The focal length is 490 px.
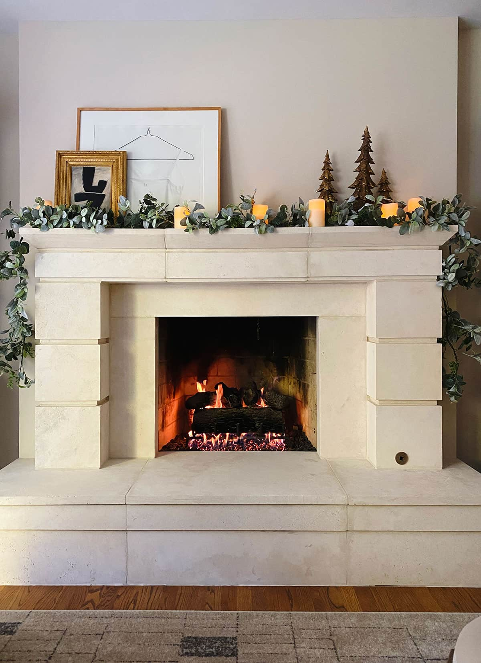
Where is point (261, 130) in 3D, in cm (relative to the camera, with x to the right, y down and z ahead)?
(10, -93, 226)

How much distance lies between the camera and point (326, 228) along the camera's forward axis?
2021 millimetres

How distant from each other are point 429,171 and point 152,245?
4.28 ft

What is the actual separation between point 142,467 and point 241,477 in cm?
46

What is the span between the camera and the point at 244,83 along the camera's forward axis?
2.26 meters

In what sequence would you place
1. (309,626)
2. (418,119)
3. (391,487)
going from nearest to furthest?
(309,626) → (391,487) → (418,119)

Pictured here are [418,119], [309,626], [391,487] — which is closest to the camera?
[309,626]

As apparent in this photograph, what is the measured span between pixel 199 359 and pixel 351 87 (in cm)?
156

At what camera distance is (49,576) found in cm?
185

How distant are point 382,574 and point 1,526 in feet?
4.74

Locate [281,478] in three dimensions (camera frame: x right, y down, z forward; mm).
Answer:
(168, 603, 2002)

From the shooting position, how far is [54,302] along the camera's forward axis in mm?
2143

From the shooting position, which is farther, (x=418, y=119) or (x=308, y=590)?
(x=418, y=119)

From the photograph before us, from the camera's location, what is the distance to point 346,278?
2127 millimetres

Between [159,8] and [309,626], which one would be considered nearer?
[309,626]

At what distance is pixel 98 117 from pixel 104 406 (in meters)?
1.32

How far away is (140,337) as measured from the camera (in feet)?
7.58

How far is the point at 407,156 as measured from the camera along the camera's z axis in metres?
2.25

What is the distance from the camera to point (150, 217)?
6.78ft

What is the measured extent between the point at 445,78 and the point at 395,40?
29cm

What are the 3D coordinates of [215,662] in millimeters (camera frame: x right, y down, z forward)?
(-75, 970, 1431)

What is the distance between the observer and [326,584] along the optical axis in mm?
1832

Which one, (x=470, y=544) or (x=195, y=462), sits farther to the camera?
(x=195, y=462)
